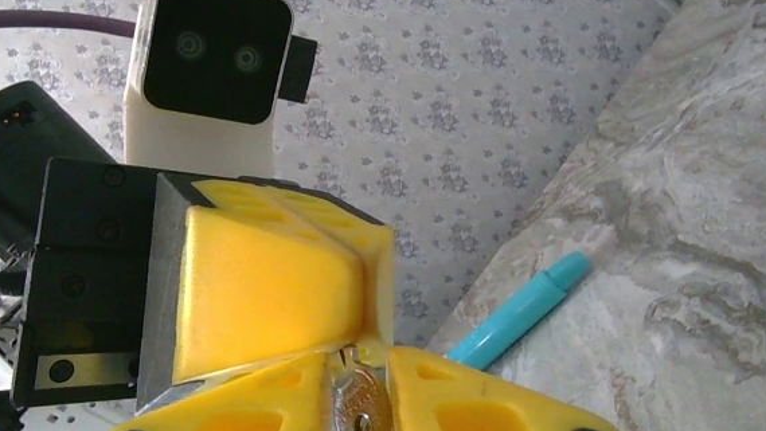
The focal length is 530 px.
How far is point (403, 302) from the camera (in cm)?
68.9
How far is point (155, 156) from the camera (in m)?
0.141
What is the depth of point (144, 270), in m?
0.134
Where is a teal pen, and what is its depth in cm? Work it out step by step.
Pixel: (550, 286)
Endpoints: (510, 299), (533, 325)
Apparent span = √((533 - 510)² + (325 - 299)²) = 35 px
Actual span ≈ 3.1 cm
Depth = focal length × actual span / apparent span = 530 × 3.1 / 35 = 46.9 cm
